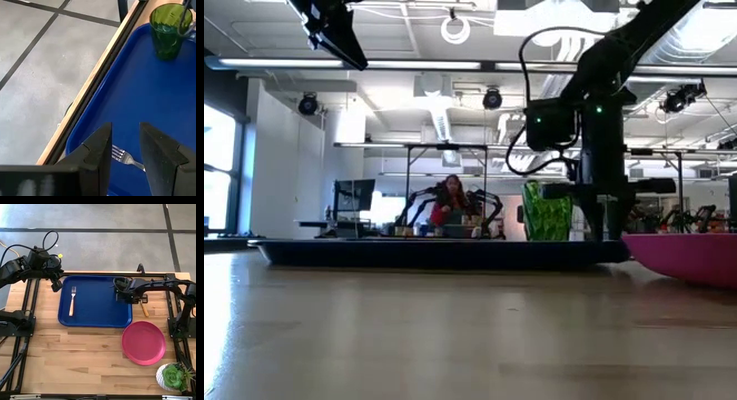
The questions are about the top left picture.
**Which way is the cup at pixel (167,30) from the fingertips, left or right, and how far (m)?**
Approximately 0.122 m to the right.

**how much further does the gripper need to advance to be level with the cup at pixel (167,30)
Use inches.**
I'd say 13.9 in.

